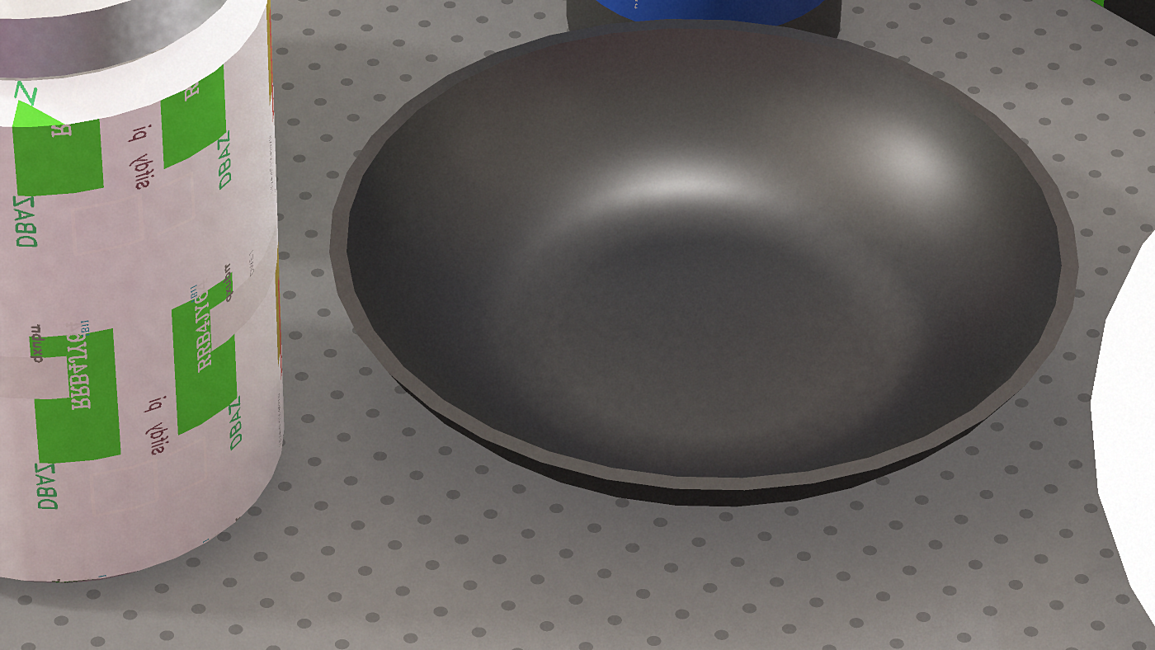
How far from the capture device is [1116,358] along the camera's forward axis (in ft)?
2.434

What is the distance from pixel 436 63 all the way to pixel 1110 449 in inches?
6.99

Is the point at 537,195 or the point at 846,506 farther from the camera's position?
the point at 537,195

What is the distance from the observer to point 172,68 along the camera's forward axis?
0.663m

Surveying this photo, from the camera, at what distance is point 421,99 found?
0.785 m

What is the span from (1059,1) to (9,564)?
259mm

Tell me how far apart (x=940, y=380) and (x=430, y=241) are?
0.095m

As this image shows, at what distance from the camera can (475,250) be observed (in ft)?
2.565

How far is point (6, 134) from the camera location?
65.6 centimetres

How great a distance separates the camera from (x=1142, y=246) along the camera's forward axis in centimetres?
76.5

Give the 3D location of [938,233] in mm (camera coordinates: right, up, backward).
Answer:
(65, 17, -783)

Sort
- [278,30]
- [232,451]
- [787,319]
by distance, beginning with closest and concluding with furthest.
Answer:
1. [232,451]
2. [787,319]
3. [278,30]

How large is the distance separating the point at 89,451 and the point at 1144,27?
254 mm

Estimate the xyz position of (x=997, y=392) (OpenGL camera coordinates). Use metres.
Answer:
(0.070, -0.011, -0.726)

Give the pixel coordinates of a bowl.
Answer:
(703,260)

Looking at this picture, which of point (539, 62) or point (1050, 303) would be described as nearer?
point (1050, 303)

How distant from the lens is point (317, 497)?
2.434 ft

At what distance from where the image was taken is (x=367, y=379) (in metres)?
0.766
